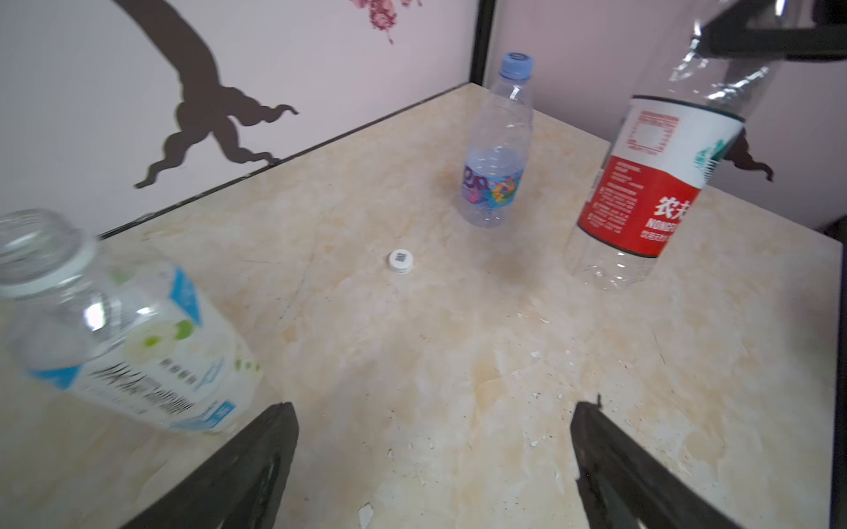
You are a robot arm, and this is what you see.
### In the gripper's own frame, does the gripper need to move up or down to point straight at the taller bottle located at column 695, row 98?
Shift up.

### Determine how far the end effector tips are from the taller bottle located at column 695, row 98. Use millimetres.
About 227 millimetres.

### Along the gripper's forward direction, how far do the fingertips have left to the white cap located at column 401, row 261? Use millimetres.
That'd be 256 millimetres.

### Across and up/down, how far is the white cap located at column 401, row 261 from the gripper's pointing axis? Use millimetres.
You'd move 31 millimetres left and 84 millimetres down.

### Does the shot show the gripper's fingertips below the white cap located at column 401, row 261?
Yes.

